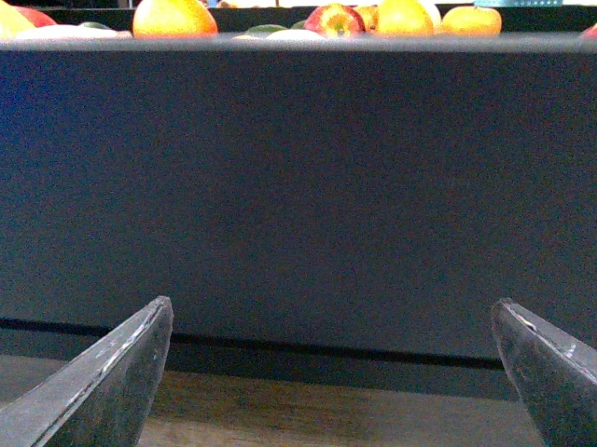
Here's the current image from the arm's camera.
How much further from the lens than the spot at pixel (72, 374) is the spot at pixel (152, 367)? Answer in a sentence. The depth gap between the spot at pixel (72, 374) and the farther spot at pixel (152, 367) is 0.020 m.
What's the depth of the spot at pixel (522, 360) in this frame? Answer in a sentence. In camera coordinates, the spot at pixel (522, 360) has a depth of 0.088 m.
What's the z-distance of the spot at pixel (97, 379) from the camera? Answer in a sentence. The image puts the spot at pixel (97, 379) at a depth of 0.068 m.
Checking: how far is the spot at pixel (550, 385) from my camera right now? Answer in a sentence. From the lens, the spot at pixel (550, 385) is about 0.080 m away.
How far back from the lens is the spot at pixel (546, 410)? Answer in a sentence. The spot at pixel (546, 410) has a depth from the camera of 0.082 m.
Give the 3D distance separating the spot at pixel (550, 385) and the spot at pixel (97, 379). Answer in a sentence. The vector from the spot at pixel (550, 385) to the spot at pixel (97, 379) has a length of 0.093 m.
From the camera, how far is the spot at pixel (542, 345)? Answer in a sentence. Along the camera's viewing axis, the spot at pixel (542, 345) is 0.081 m out.
